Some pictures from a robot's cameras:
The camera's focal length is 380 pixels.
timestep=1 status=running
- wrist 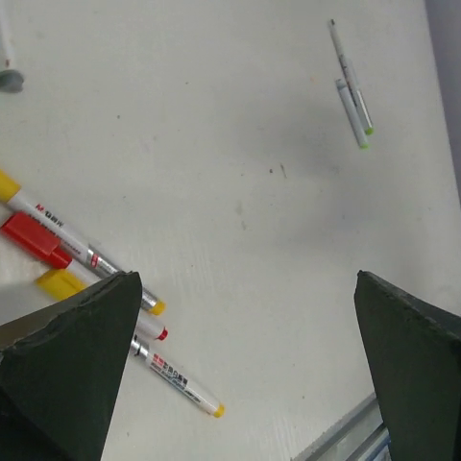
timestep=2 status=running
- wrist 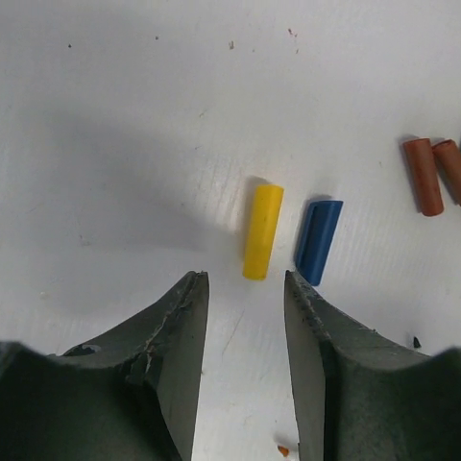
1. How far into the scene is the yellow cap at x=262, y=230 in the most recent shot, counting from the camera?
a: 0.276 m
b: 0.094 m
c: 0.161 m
c: 0.161 m
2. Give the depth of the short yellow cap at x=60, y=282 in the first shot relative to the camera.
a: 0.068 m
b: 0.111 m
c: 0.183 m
c: 0.183 m
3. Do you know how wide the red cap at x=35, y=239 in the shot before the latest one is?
0.014 m.
